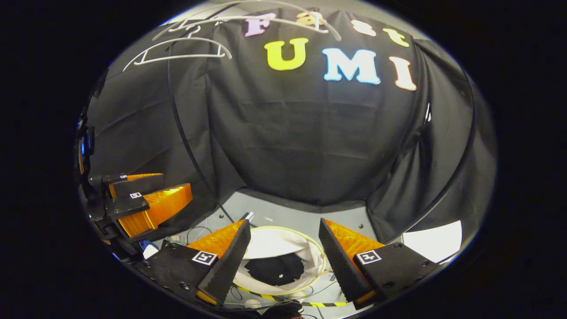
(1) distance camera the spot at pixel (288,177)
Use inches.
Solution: approx. 40.3 in
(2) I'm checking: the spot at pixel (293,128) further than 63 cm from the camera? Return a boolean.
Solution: true
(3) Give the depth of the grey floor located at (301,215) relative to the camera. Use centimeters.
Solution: approx. 104.5 cm
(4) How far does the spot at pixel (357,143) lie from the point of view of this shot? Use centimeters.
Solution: approx. 78.1 cm
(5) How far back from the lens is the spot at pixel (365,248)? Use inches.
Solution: approx. 2.9 in
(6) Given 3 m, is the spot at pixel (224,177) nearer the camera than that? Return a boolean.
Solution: true
